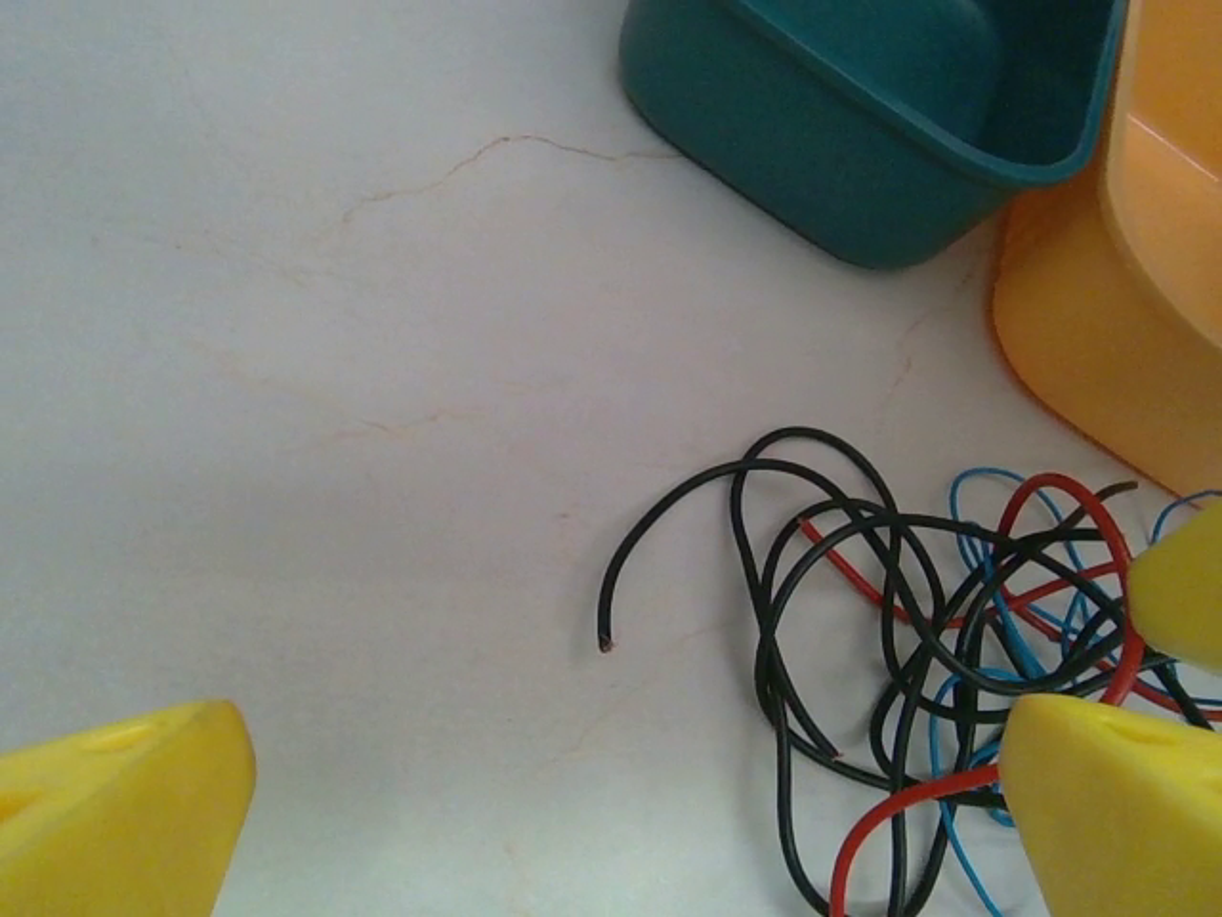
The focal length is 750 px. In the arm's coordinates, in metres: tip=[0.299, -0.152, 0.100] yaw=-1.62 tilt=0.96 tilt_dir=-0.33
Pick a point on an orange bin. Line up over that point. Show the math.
Orange bin: at (1110, 268)
Spot straight below the gripper: (482, 778)
Error right in the image ≈ 0.171 m
Error up in the image ≈ 0.144 m
Image right, in the arm's axes = (cos(yaw), sin(yaw)) = (cos(-1.62), sin(-1.62)) = (-0.049, -0.999)
Image up, in the arm's axes = (-sin(yaw), cos(yaw)) = (0.999, -0.049)
Move = error right × image right + error up × image up = 0.171 × (-0.049, -0.999) + 0.144 × (0.999, -0.049) = (0.135, -0.178) m
New position = tip + move = (0.299, -0.152) + (0.135, -0.178) = (0.434, -0.330) m
Length of the move = √(0.135² + (-0.178)²) = 0.223 m
Lined up before moving (within 0.02 m)? 0.223 ≥ 0.02, so no
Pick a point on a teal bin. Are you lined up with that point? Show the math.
Teal bin: at (881, 123)
Spot straight below the gripper: (482, 778)
Error right in the image ≈ 0.089 m
Error up in the image ≈ 0.171 m
Image right, in the arm's axes = (cos(yaw), sin(yaw)) = (cos(-1.62), sin(-1.62)) = (-0.049, -0.999)
Image up, in the arm's axes = (-sin(yaw), cos(yaw)) = (0.999, -0.049)
Move = error right × image right + error up × image up = 0.089 × (-0.049, -0.999) + 0.171 × (0.999, -0.049) = (0.166, -0.097) m
New position = tip + move = (0.299, -0.152) + (0.166, -0.097) = (0.465, -0.249) m
Length of the move = √(0.166² + (-0.097)²) = 0.192 m
Lined up (within 0.02 m)? 0.192 ≥ 0.02, so no
